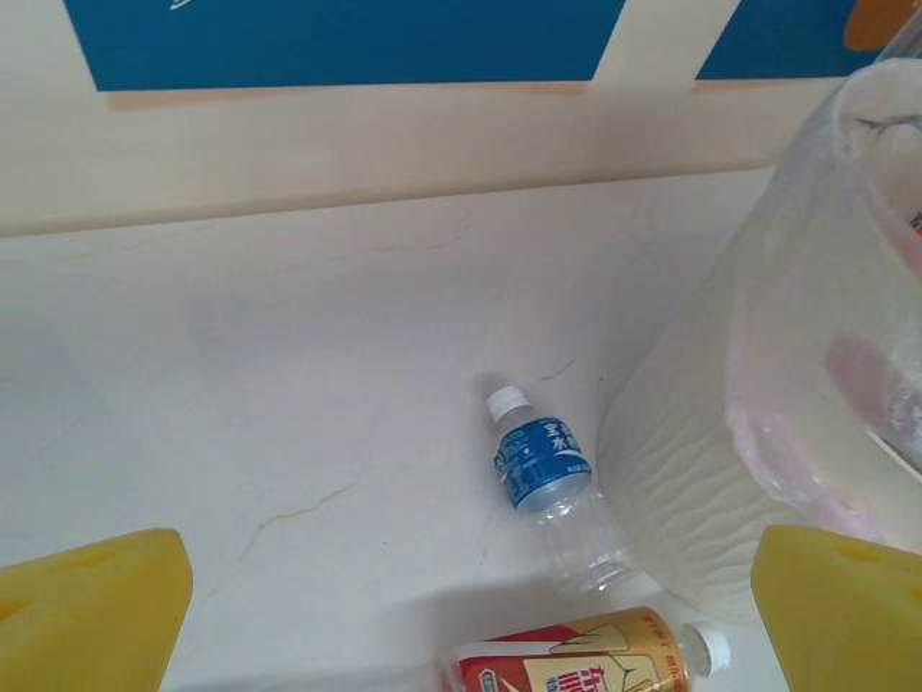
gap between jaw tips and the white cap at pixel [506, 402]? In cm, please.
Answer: approx. 34.7 centimetres
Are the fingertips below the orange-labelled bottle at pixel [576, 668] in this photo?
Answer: no
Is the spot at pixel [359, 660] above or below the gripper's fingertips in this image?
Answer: below
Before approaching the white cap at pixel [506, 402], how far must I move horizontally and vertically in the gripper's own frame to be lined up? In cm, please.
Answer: 3.0 centimetres right; 15.8 centimetres down
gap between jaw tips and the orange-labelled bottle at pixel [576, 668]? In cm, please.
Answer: approx. 28.1 centimetres
